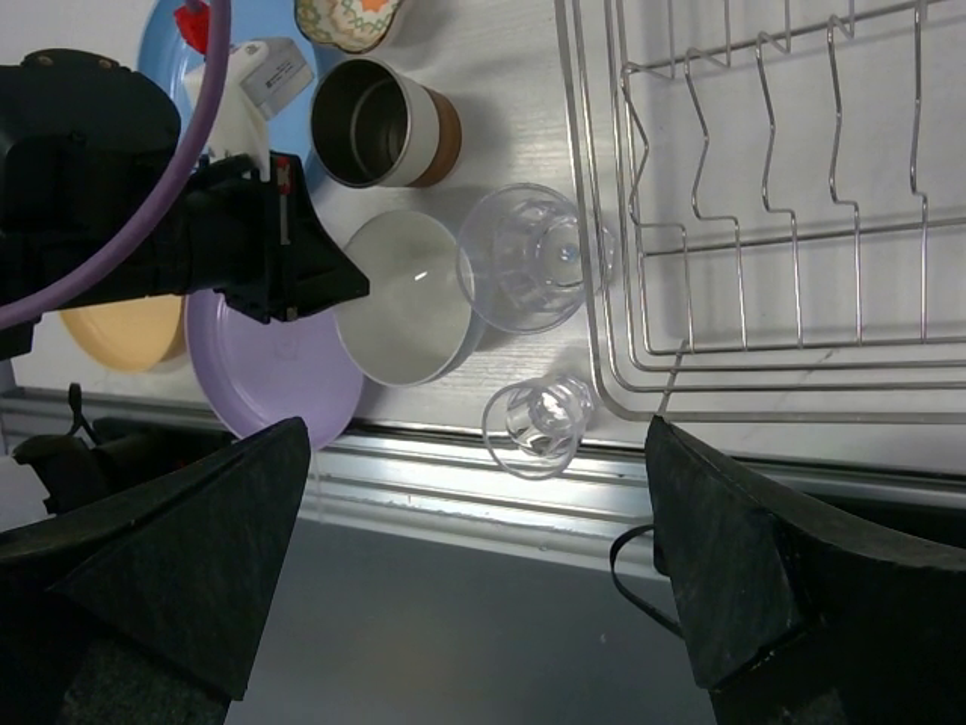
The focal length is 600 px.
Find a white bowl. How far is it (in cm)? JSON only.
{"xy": [414, 331], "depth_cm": 44.7}
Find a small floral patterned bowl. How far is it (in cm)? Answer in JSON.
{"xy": [353, 26], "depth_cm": 43.9}
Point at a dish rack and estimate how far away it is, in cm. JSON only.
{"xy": [770, 159], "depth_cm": 35.0}
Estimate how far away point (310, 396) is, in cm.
52.2
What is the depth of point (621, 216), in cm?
39.1
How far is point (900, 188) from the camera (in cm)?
32.7
